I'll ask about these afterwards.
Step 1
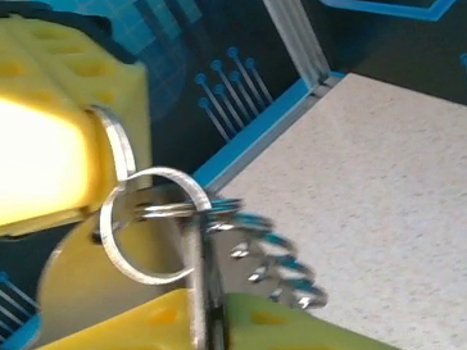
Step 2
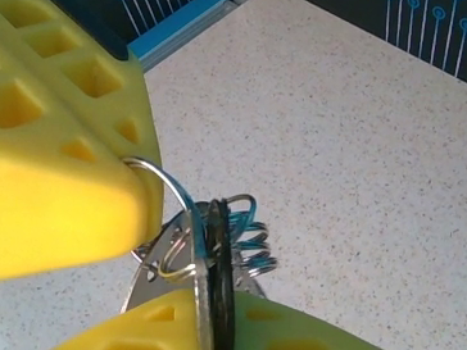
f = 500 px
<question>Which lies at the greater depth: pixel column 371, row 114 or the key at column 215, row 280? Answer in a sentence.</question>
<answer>I think pixel column 371, row 114.</answer>
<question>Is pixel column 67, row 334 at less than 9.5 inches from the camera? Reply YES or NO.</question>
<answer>NO</answer>
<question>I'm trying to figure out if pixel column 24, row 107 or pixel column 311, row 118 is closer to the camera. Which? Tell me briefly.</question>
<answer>Pixel column 24, row 107, it seems.</answer>
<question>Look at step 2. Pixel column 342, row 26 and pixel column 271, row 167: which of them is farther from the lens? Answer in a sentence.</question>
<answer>That would be pixel column 342, row 26.</answer>
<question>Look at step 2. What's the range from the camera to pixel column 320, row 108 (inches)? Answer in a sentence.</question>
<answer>Its depth is about 26.3 inches.</answer>
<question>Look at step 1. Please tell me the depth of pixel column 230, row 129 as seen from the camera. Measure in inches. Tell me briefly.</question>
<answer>Roughly 35.7 inches.</answer>
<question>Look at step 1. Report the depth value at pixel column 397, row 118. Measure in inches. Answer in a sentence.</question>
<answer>That's 29.5 inches.</answer>
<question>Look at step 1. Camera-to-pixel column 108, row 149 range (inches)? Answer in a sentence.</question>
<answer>Its depth is about 3.4 inches.</answer>
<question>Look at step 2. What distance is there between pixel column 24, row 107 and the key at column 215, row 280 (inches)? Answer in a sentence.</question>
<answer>It comes to 1.9 inches.</answer>
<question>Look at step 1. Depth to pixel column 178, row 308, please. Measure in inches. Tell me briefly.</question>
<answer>Looks like 3.3 inches.</answer>
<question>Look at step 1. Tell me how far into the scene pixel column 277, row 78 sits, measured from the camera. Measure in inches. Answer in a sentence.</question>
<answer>Its depth is about 36.2 inches.</answer>
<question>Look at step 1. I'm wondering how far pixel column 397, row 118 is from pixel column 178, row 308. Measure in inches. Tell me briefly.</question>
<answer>Straight line: 28.3 inches.</answer>
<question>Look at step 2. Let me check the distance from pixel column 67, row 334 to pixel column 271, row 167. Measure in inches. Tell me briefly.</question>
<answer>Close to 12.0 inches.</answer>
